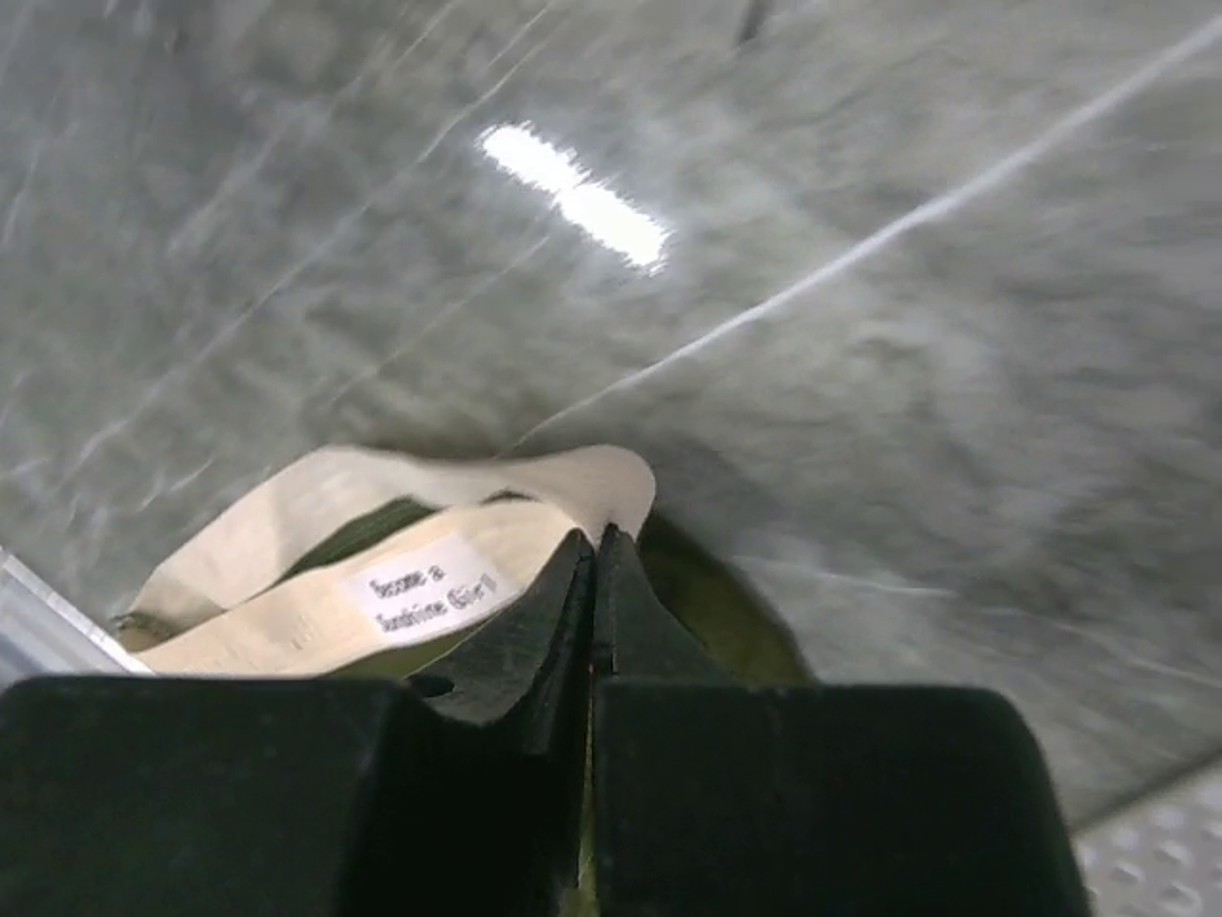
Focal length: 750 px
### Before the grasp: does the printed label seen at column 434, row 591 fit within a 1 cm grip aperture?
Nope.

